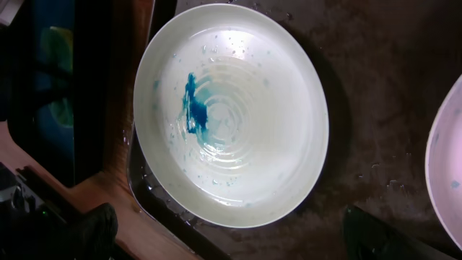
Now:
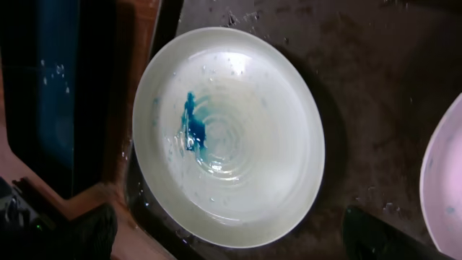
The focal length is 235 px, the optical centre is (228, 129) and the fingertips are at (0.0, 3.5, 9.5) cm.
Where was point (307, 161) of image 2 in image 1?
[310, 142]
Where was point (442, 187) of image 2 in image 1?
[448, 162]
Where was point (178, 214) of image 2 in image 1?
[182, 197]
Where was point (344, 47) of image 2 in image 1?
[349, 20]
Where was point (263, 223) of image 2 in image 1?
[265, 204]
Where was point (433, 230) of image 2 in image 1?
[440, 211]
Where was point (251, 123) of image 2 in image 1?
[253, 104]
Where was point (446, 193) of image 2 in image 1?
[452, 167]
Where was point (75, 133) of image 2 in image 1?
[75, 119]
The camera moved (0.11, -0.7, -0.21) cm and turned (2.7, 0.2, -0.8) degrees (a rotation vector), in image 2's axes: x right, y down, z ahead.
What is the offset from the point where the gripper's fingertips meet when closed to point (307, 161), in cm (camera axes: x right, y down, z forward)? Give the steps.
In image 1: (310, 142)
Lens distortion: small, but the parallax is too slight for a reliable depth
Depth by eye ≈ 17.4 cm
Right of the camera = (x − centre x) × depth / focal length = (307 − 228) × 17.4 / 235 = 5.8 cm
Down from the camera = (y − centre y) × depth / focal length = (161 − 129) × 17.4 / 235 = 2.4 cm
Offset = (right, down, depth) − fingertips = (5.8, 2.4, 17.4) − (0.0, 3.5, 9.5) = (5.8, -1.1, 7.9) cm
Is that point where the fingertips would close? no
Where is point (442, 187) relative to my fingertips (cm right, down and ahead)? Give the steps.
In image 1: (448, 162)
Lens distortion: small
Without the rotation = (448, 162) rotated by (-2.7, -0.2, 0.8) degrees = (448, 176)
Disparity in y = 176 − 187 = -11 px
Pixels from centre = 176 − 129 = 47 px
Depth = (focal length × move down − pixels from centre × move ahead) / disparity = (235 × (-0.7) − 47 × (-0.21)) / (-11) = (-164.5 − (-9.87)) / (-11) = -154.63 / (-11) = 14.1 cm
Right of the camera ≈ 13.0 cm
Down from the camera ≈ 3.5 cm
Offset = (right, down, depth) − fingertips = (13.0, 3.5, 14.1) − (0.0, 3.5, 9.5) = (13.0, 0.0, 4.6) cm
Is that point where the fingertips would close? no
